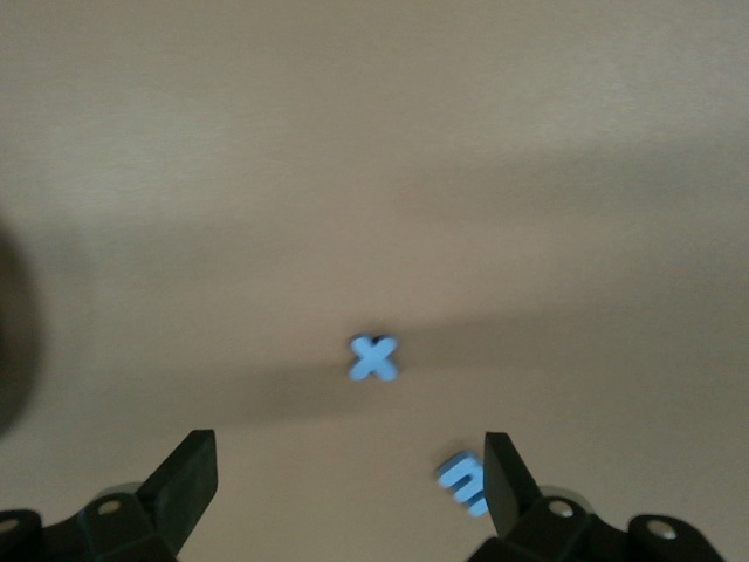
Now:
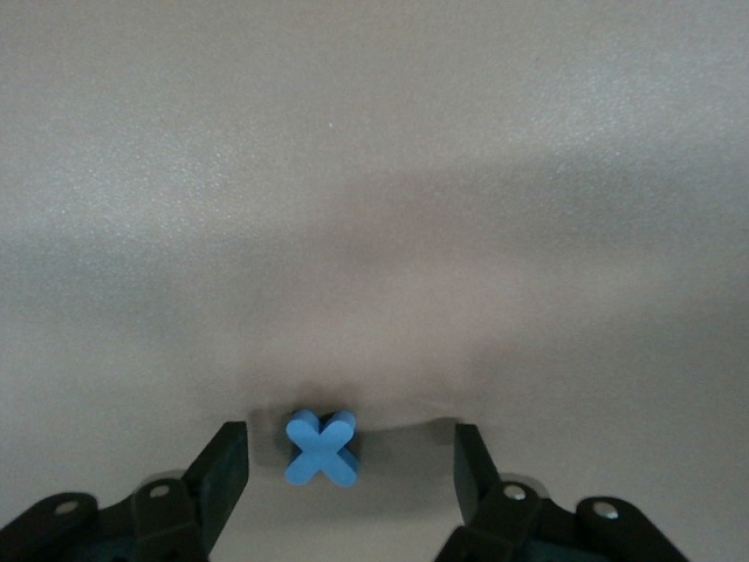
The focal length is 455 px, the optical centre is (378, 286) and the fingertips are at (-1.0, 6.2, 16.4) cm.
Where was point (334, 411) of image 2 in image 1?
[380, 334]
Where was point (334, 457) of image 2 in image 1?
[381, 362]
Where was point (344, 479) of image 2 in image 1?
[388, 376]
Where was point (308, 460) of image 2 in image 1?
[364, 364]
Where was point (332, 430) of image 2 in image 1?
[381, 345]
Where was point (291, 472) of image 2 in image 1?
[353, 372]
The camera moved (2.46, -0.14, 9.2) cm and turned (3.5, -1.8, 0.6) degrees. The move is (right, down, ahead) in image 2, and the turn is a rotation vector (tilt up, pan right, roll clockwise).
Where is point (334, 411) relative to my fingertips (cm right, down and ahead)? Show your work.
In image 1: (380, 334)
Lens distortion: small
Without the rotation = (380, 334) rotated by (-3.5, 1.8, -0.6) degrees = (395, 362)
Disparity in x = 395 − 334 = 61 px
Pixels from centre = 395 − 378 = 17 px
Depth = (focal length × move right − pixels from centre × move ahead) / disparity = (455 × 2.46 − 17 × 9.2) / 61 = (1119.3 − 156.4) / 61 = 962.9 / 61 = 15.8 cm
Right of the camera = (x − centre x) × depth / focal length = (334 − 378) × 15.8 / 455 = -1.5 cm
Down from the camera = (y − centre y) × depth / focal length = (411 − 286) × 15.8 / 455 = 4.3 cm
Offset = (right, down, depth) − fingertips = (-1.5, 4.3, 15.8) − (-1.0, 6.2, 16.4) = (-0.5, -1.9, -0.6) cm
Would the fingertips close on that exact spot? no
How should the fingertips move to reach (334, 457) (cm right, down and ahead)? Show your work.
In image 1: (381, 362)
Lens distortion: small
Without the rotation = (381, 362) rotated by (-3.5, 1.8, -0.6) degrees = (396, 391)
Disparity in y = 391 − 457 = -66 px
Pixels from centre = 391 − 286 = 105 px
Depth = (focal length × move down − pixels from centre × move ahead) / disparity = (455 × (-0.14) − 105 × 9.2) / (-66) = (-63.7 − 966) / (-66) = -1029.7 / (-66) = 15.6 cm
Right of the camera = (x − centre x) × depth / focal length = (334 − 378) × 15.6 / 455 = -1.5 cm
Down from the camera = (y − centre y) × depth / focal length = (457 − 286) × 15.6 / 455 = 5.9 cm
Offset = (right, down, depth) − fingertips = (-1.5, 5.9, 15.6) − (-1.0, 6.2, 16.4) = (-0.5, -0.3, -0.8) cm
Would the fingertips close on that exact spot? yes
